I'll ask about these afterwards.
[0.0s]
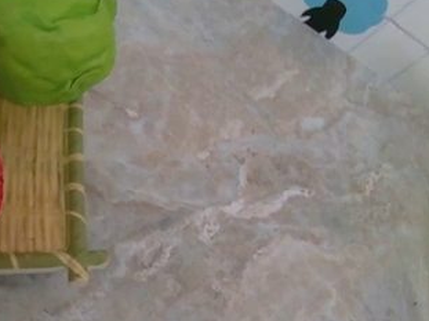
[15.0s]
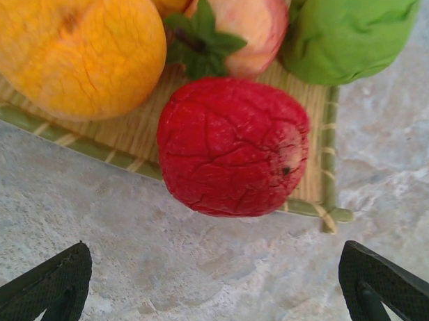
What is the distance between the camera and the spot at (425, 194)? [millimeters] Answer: 235
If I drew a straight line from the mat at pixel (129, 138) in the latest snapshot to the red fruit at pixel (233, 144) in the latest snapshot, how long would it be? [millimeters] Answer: 73
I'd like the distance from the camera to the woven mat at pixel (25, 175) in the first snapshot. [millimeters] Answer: 255
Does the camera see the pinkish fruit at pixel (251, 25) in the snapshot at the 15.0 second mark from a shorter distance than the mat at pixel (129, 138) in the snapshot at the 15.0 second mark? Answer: Yes
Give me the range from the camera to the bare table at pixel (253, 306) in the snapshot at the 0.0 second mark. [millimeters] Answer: 312
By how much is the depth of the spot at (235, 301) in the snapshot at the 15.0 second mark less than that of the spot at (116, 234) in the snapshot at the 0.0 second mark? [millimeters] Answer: 120
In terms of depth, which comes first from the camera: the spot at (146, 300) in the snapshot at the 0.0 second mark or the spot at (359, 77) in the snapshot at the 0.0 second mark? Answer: spot at (146, 300) in the snapshot at the 0.0 second mark
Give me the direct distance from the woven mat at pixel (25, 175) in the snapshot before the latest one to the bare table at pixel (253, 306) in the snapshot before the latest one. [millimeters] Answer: 149
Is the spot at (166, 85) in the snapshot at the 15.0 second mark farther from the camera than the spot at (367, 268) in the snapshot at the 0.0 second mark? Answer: No
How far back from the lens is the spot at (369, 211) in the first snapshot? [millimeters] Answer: 431
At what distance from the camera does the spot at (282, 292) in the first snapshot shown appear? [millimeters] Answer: 332
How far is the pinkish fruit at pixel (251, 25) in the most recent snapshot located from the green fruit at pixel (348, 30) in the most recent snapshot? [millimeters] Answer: 57
